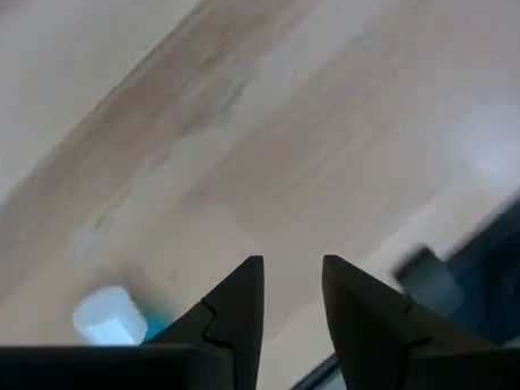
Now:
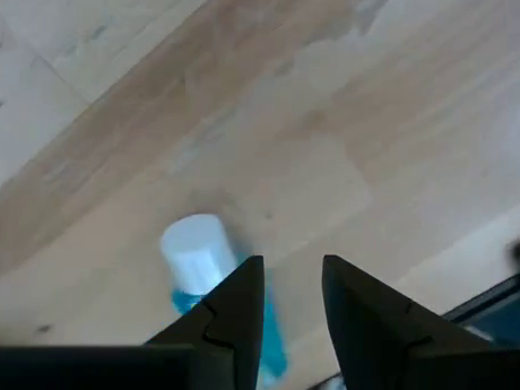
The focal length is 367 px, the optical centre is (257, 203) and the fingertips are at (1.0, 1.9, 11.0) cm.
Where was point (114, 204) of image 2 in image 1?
[25, 292]
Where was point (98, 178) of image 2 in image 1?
[7, 270]
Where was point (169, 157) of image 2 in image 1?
[73, 242]
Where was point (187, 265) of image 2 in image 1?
[100, 333]
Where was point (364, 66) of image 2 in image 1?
[230, 148]
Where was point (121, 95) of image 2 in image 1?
[20, 195]
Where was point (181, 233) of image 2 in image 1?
[91, 306]
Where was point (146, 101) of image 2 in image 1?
[43, 199]
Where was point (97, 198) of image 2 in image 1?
[7, 289]
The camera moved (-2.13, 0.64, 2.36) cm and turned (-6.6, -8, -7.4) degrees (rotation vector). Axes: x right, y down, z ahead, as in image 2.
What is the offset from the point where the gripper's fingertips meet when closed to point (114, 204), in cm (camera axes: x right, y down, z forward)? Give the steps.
In image 1: (25, 292)
Lens distortion: small, but the shift is too small to rely on once the turn is undone
Estimated depth ≈ 13.8 cm
Right of the camera = (x - centre x) × depth / focal length = (114 - 257) × 13.8 / 367 = -5.4 cm
Down from the camera = (y - centre y) × depth / focal length = (204 - 203) × 13.8 / 367 = 0.0 cm
Offset = (right, down, depth) - fingertips = (-5.4, 0.0, 13.8) - (1.0, 1.9, 11.0) = (-6.4, -1.9, 2.8) cm
Is that point where the fingertips would close? no
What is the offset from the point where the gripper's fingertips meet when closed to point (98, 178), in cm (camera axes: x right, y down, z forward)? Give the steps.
In image 1: (7, 270)
Lens distortion: small, but the shift is too small to rely on once the turn is undone
Estimated depth ≈ 13.2 cm
Right of the camera = (x - centre x) × depth / focal length = (98 - 257) × 13.2 / 367 = -5.7 cm
Down from the camera = (y - centre y) × depth / focal length = (178 - 203) × 13.2 / 367 = -0.9 cm
Offset = (right, down, depth) - fingertips = (-5.7, -0.9, 13.2) - (1.0, 1.9, 11.0) = (-6.7, -2.8, 2.2) cm
Is that point where the fingertips would close? no
